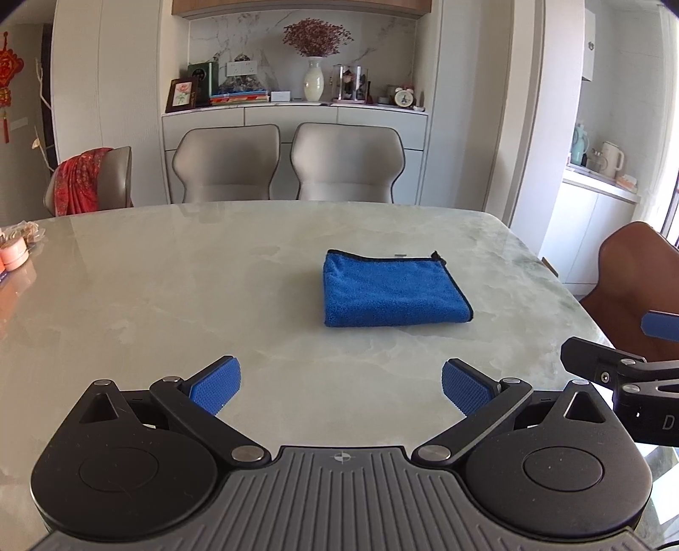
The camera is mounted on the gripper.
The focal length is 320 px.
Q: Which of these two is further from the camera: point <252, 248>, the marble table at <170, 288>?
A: point <252, 248>
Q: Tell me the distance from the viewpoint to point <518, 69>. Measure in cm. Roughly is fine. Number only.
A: 102
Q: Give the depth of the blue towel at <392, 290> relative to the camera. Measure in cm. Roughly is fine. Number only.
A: 42
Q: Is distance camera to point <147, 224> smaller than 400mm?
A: Nope.
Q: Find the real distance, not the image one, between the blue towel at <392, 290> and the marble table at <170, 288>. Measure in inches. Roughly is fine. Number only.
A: 13
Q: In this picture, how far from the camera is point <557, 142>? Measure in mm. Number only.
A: 1077
